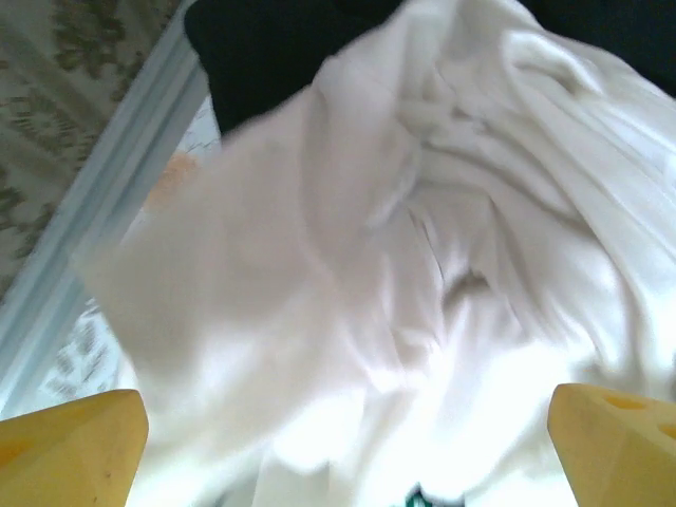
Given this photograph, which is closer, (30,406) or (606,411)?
(606,411)

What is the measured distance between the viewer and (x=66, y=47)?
0.854ft

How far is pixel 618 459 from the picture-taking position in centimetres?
7.2

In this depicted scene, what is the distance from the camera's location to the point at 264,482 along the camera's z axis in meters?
0.247

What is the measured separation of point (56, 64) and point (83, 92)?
3.0cm

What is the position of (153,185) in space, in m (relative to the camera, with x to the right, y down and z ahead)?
(-0.130, -0.048, 0.283)

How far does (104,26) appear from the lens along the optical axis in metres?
0.282

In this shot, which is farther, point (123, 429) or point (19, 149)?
point (19, 149)

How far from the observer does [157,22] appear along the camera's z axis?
0.323 metres

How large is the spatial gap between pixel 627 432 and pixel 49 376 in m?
0.304

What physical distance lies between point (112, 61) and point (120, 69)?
0.010 m

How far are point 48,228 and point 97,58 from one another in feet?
0.409

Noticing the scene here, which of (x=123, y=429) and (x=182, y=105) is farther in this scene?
(x=182, y=105)

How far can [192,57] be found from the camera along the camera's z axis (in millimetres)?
307

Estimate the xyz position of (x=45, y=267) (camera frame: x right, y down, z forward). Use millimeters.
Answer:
(-193, 9, 266)

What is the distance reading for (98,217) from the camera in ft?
0.911

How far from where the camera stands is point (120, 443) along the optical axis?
0.084 meters

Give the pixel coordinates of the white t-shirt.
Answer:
(423,265)
